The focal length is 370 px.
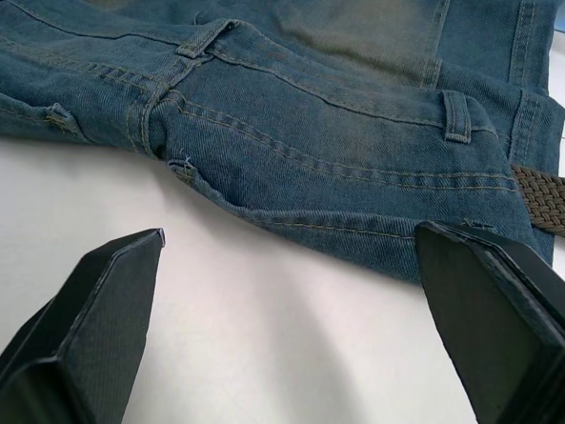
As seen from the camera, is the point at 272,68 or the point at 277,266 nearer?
the point at 277,266

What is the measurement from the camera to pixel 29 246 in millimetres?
171

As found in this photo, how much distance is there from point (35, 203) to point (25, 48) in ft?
0.34

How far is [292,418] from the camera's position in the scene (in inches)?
5.49

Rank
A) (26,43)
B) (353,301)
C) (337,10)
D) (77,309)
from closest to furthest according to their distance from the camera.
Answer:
(77,309) → (353,301) → (26,43) → (337,10)

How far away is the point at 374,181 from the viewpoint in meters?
0.19

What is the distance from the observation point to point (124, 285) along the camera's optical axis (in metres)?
0.08

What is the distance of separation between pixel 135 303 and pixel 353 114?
17.6 cm

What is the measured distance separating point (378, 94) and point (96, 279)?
0.21m

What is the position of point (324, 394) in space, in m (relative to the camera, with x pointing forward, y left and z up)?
(0.144, -0.016, -0.070)

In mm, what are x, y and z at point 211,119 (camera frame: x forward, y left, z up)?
(188, 37, 47)

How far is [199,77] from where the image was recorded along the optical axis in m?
0.21

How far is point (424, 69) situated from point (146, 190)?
7.94 inches

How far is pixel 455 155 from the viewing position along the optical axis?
0.653 feet

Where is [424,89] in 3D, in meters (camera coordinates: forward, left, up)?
(0.243, -0.093, 0.081)

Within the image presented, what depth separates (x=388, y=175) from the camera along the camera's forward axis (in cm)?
19.8

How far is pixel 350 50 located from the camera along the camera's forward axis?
0.26 meters

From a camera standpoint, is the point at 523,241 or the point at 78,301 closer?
the point at 78,301

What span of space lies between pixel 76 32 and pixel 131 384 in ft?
0.79

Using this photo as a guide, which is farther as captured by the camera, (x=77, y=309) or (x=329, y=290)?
(x=329, y=290)

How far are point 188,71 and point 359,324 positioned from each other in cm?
16.1

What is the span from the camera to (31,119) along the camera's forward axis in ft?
0.61

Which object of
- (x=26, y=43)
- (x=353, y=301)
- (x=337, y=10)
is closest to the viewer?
(x=353, y=301)
